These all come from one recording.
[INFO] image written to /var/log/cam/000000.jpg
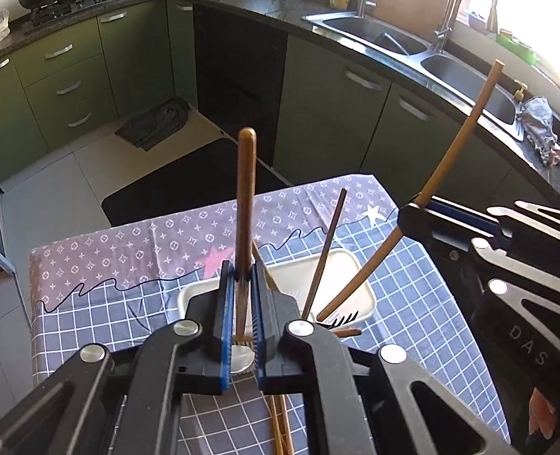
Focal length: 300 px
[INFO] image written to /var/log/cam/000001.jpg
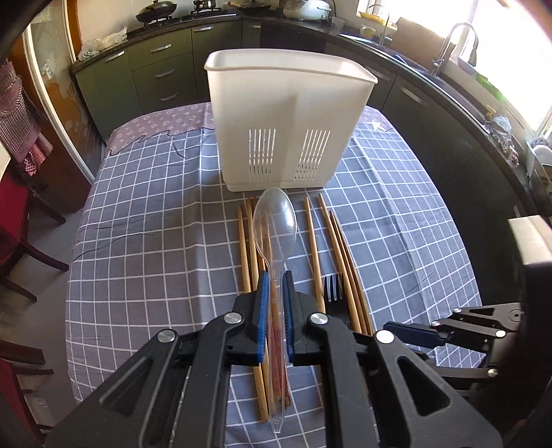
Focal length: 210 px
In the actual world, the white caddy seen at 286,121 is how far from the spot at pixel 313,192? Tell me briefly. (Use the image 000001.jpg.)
The distance is about 0.12 metres.
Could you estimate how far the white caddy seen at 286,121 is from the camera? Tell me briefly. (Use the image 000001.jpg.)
Looks like 0.17 metres.
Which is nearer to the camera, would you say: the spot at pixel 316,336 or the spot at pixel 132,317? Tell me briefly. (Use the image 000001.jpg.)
The spot at pixel 316,336 is closer to the camera.
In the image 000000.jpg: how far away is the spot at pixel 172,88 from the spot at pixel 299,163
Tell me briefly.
~1.05 metres
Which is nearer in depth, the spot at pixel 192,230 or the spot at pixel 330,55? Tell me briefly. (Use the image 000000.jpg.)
Looks like the spot at pixel 192,230.
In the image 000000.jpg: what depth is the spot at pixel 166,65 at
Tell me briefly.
I'd say 1.48 metres.
